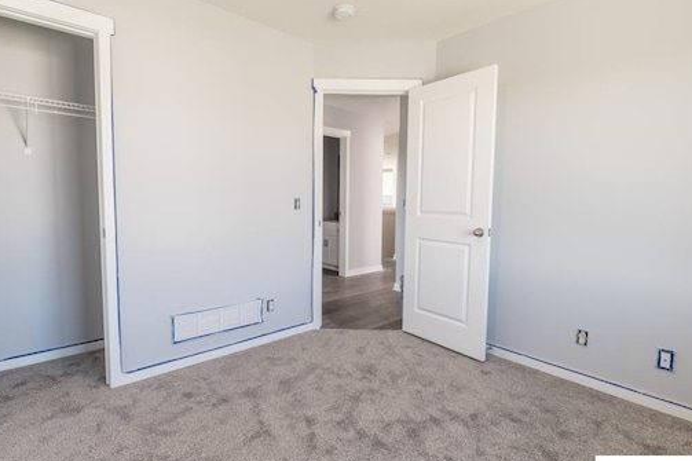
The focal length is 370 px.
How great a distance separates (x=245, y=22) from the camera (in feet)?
8.84

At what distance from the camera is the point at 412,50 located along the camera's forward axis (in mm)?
3033

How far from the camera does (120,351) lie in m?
2.32

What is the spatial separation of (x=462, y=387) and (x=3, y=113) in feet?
10.9

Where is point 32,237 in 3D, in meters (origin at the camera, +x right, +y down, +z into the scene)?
(-2.09, 0.04, 2.58)

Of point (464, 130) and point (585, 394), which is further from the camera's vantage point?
point (464, 130)

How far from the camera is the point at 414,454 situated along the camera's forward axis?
168cm

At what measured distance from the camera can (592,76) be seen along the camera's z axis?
2.18 metres

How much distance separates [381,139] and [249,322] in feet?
12.4

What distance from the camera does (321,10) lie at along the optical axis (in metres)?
2.52

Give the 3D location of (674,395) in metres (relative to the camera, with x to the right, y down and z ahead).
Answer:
(1.78, 0.89, 1.99)

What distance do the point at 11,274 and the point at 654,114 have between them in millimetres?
4000

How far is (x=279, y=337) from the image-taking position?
3077 millimetres

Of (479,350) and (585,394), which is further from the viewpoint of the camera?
(479,350)

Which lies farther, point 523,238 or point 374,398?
point 523,238

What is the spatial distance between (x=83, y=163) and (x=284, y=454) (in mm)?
2401

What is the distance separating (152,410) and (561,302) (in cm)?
250

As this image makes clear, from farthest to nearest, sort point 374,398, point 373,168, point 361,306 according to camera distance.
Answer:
point 373,168, point 361,306, point 374,398

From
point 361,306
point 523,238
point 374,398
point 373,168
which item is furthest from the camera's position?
point 373,168

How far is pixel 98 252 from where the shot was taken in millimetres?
2832

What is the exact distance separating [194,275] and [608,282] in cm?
263

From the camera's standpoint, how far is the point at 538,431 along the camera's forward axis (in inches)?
72.3

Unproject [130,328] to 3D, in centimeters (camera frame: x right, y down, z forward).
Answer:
(-132, 59, 235)
